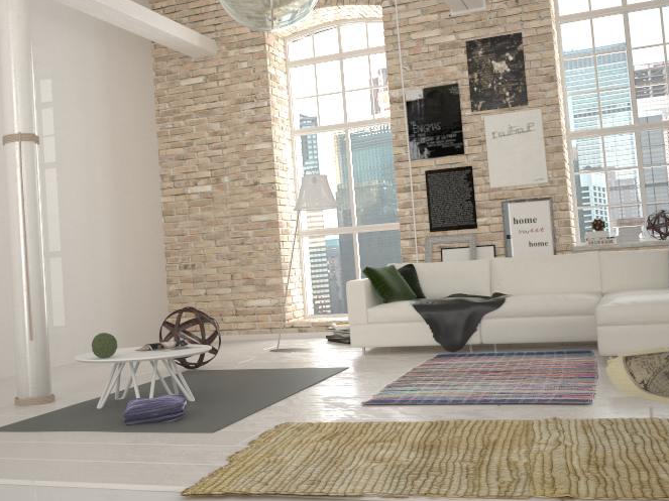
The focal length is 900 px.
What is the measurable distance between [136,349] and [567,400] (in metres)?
2.80

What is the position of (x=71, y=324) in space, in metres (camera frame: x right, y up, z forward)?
(-2.71, -0.77, 9.08)

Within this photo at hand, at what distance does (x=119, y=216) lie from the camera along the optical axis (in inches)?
399

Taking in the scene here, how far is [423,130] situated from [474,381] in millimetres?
4531

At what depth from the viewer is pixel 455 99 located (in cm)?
997

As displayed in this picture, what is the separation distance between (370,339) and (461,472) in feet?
14.9

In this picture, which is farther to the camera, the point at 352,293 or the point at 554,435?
the point at 352,293

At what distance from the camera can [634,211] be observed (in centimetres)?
1014

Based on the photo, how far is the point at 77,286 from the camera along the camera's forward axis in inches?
363

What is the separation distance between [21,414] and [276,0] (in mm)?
3338

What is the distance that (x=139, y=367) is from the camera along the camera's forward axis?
325 inches

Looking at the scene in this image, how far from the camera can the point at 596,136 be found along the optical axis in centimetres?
1023

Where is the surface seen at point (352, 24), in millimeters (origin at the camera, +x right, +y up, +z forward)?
(219, 2782, 11059)

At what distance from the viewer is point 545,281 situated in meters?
8.39

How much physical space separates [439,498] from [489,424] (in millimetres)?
1366

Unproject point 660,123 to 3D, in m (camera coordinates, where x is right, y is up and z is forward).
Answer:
(3.44, 1.36, 10.01)

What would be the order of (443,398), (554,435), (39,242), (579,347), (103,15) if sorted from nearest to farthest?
(554,435), (443,398), (39,242), (579,347), (103,15)

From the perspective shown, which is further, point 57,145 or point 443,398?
point 57,145

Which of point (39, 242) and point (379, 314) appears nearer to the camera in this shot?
point (39, 242)

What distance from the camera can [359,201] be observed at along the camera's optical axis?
1106cm

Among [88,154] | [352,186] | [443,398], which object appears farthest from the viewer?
[352,186]

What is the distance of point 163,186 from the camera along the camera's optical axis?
1110 centimetres

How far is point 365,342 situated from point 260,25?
15.0 ft
